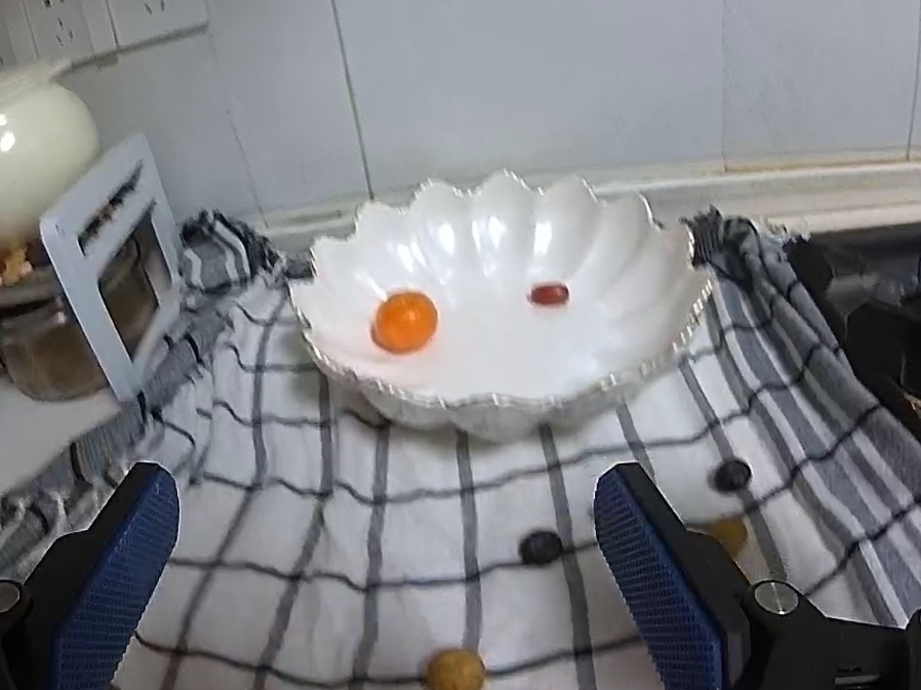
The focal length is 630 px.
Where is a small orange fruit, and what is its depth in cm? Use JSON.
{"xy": [406, 320], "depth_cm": 43.9}
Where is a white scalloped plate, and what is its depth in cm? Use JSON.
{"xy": [504, 366], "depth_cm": 42.5}
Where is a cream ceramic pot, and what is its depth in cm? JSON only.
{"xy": [2, 149], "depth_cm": 38.8}
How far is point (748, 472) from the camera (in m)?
0.303
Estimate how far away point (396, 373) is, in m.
0.431
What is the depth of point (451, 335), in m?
0.459
